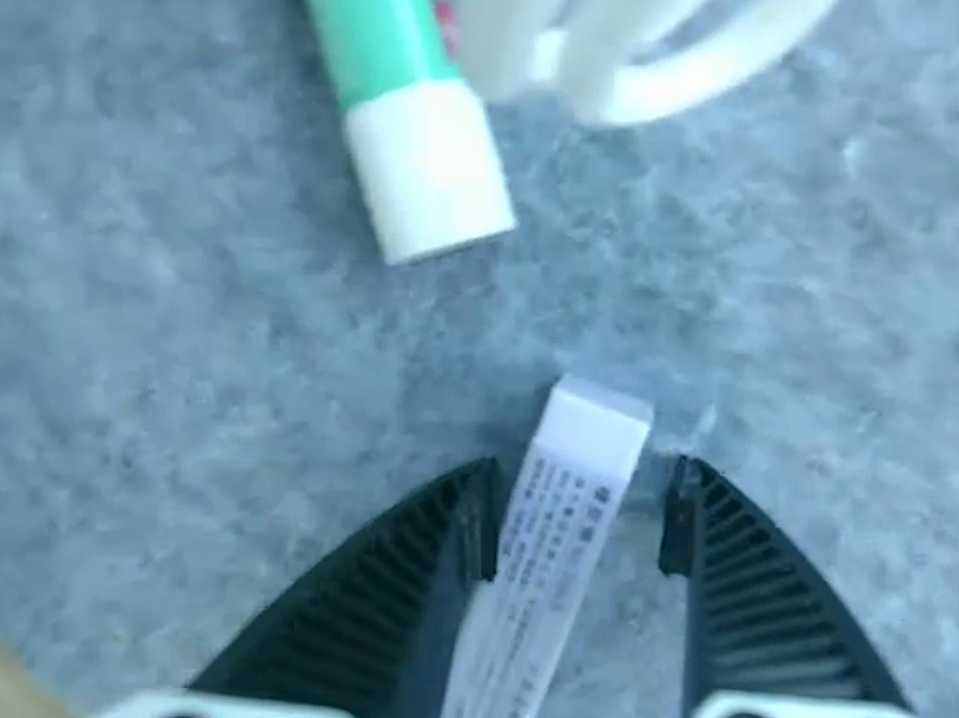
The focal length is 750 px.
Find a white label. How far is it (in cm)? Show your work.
Position in the image: (558, 573)
Endpoints: (499, 555), (587, 589)
Size in pixels = √((587 - 499)² + (589 - 555)²) = 94 px
Physical size ≈ 1.4 cm
Distance from the camera = focal length × physical size / size in pixels = 750 × 1.4 / 94 = 11.2 cm
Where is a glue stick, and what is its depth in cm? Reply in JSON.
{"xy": [403, 91], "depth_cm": 10.2}
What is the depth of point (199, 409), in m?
0.13
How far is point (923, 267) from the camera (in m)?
0.12
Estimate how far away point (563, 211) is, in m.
0.12
